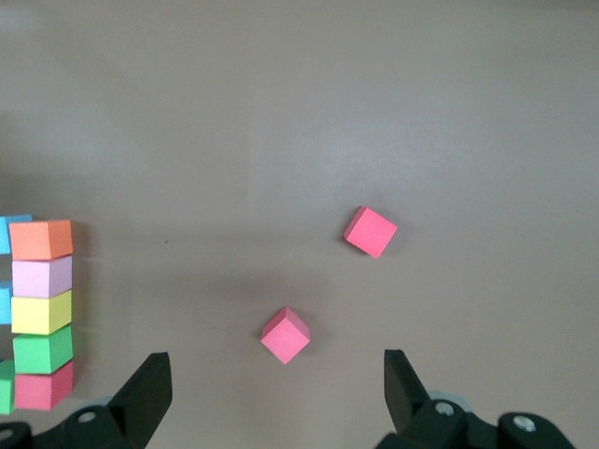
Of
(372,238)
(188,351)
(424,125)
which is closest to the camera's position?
(372,238)

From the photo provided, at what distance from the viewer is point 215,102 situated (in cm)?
62.1

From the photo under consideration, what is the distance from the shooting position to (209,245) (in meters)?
0.65

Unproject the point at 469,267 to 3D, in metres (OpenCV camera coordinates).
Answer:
(0.301, 0.074, 0.648)

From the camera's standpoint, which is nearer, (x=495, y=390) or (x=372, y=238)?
(x=372, y=238)

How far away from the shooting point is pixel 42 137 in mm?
627

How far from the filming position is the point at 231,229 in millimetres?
642

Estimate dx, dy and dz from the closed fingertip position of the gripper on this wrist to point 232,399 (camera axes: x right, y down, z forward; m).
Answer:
(-0.118, 0.266, 0.510)

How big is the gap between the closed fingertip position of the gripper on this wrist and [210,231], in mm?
505

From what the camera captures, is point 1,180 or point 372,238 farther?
point 1,180

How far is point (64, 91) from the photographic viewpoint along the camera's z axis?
24.38 inches

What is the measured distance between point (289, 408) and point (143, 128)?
1.877 feet

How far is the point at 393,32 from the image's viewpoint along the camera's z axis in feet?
2.00

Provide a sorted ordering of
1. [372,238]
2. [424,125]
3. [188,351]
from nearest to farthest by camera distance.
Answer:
[372,238]
[424,125]
[188,351]

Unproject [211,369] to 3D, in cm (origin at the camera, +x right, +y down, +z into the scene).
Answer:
(-16.6, 26.5, 66.8)

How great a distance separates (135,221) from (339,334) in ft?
1.38

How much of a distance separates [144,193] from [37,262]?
200 mm

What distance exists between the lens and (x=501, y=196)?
636mm

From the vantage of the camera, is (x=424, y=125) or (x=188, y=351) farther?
(x=188, y=351)

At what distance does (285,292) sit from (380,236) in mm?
199

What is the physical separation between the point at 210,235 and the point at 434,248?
0.40 meters

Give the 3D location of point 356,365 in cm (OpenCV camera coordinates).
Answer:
(10.1, 25.7, 66.7)

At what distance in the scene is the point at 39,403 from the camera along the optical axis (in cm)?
61.2

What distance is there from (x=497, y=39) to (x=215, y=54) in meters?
0.48

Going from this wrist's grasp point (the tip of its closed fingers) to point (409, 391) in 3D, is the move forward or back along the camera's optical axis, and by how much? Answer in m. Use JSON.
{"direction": "back", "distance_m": 0.048}

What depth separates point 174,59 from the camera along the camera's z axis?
0.61m

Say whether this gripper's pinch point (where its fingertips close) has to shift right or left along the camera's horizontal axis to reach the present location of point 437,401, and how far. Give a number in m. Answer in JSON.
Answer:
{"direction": "right", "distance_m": 0.052}
